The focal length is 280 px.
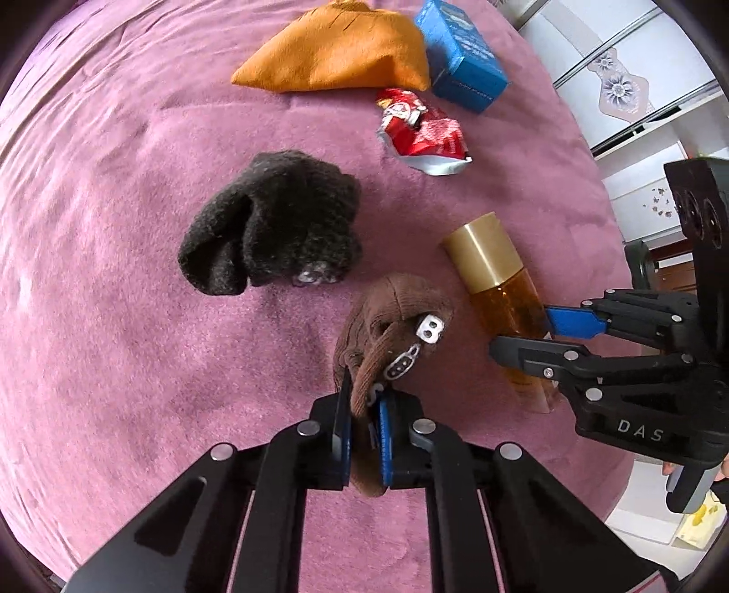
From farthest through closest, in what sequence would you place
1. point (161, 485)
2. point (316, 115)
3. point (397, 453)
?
point (316, 115) → point (161, 485) → point (397, 453)

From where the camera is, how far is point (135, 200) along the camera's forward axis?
106 millimetres

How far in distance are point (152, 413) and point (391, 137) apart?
17.8cm

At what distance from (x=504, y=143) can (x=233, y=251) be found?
0.22 m

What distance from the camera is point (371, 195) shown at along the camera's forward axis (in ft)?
0.46

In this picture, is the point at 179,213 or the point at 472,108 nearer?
the point at 179,213

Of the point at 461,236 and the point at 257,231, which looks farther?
the point at 461,236

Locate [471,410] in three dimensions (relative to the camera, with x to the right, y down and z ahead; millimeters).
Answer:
(58, 58, 139)

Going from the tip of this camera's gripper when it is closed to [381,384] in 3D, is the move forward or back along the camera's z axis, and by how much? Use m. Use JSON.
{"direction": "back", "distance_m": 0.037}

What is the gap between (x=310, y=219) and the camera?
0.09m

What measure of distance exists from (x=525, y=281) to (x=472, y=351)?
0.05 meters

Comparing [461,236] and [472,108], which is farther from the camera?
[472,108]

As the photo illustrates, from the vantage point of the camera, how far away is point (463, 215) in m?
0.16

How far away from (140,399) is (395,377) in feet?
0.40

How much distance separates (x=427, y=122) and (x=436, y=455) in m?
0.16

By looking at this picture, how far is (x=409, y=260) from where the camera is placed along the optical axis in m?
0.14

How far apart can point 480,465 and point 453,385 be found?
75 millimetres

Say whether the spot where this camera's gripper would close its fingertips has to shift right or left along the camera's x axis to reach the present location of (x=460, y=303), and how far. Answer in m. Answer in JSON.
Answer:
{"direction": "right", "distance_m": 0.052}

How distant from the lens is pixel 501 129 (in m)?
0.19

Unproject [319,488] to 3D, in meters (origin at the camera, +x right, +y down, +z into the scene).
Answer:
(-0.013, 0.052, 0.067)

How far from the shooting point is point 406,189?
147 millimetres

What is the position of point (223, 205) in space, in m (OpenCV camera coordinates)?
(-0.042, -0.029, 0.072)

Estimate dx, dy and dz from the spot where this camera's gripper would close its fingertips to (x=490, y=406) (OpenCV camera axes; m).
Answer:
(0.072, 0.024, 0.013)

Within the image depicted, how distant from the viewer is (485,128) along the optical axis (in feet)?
0.59

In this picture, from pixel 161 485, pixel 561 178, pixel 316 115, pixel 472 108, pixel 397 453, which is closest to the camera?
pixel 397 453

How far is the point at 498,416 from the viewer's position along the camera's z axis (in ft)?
0.47

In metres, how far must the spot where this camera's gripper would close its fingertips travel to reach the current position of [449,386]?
0.04
